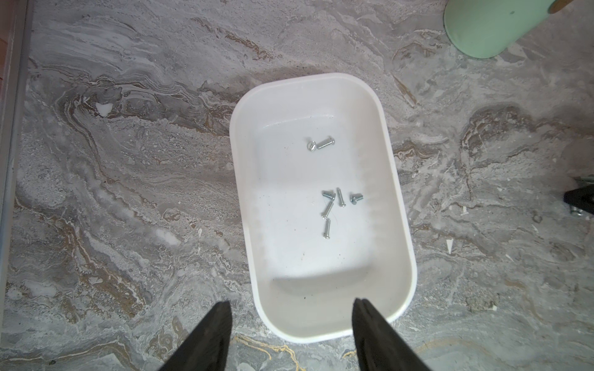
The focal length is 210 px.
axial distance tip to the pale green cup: 0.253 metres
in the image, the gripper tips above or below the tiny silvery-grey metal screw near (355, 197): below
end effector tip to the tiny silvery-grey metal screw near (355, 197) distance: 0.191 metres
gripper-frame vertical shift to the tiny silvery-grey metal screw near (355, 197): down: 0.040 metres
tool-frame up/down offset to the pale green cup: up: 0.142 metres
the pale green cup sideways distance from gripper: right: 0.240 metres
